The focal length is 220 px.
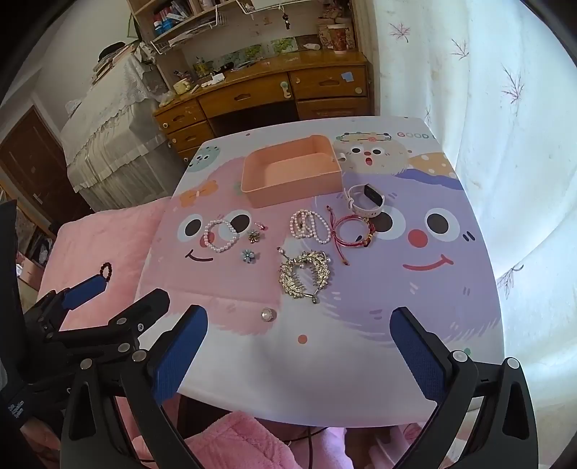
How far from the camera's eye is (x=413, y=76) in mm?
411

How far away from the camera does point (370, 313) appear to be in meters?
0.274

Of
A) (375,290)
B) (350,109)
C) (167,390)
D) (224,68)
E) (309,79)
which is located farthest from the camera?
(224,68)

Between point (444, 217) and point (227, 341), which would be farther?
point (444, 217)

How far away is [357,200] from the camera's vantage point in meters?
0.367

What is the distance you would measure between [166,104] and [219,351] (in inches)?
52.31

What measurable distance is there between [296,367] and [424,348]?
229 mm

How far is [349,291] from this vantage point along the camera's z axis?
11.62 inches

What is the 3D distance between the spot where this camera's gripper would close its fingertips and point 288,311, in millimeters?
178

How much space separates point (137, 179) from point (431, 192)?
1.762 metres

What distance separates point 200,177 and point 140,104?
1076 millimetres

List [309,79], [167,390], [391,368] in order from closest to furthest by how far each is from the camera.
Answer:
[167,390] < [391,368] < [309,79]

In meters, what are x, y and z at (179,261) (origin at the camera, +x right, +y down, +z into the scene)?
(-0.233, 0.026, 0.387)

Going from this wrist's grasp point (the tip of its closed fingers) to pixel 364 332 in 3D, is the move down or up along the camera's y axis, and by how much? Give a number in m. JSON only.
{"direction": "down", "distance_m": 0.072}

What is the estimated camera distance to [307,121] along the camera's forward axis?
53.8 centimetres

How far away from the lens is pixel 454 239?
29.4cm

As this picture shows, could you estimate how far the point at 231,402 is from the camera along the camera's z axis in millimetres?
246

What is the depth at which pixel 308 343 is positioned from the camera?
272 mm

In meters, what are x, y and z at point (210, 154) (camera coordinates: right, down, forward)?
(-0.251, -0.266, 0.556)

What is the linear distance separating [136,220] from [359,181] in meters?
0.814

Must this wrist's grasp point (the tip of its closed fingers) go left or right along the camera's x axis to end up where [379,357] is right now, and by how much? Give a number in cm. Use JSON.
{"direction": "right", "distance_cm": 10.1}

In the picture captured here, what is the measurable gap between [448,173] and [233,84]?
97.7cm

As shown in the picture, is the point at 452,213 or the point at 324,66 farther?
the point at 324,66

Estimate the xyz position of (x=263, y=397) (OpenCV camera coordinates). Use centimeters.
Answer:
(-4.7, 19.9, 24.5)

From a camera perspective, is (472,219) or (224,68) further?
(224,68)

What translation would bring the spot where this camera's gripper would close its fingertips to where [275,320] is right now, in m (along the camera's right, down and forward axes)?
(-0.033, 0.064, 0.167)

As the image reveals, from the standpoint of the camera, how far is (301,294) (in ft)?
1.003
